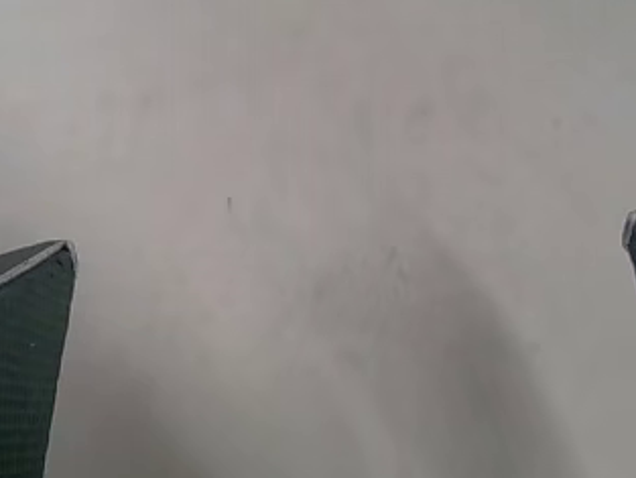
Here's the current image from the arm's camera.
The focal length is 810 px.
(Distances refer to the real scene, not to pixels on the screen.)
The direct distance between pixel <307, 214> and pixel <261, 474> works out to 46mm.
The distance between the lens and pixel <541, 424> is 125mm.
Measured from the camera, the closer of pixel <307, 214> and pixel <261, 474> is pixel <261, 474>.
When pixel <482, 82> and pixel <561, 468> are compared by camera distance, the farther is pixel <482, 82>.
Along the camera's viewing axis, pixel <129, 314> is 116mm out.
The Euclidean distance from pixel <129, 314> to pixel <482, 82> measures 94mm.
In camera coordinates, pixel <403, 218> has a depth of 143mm.
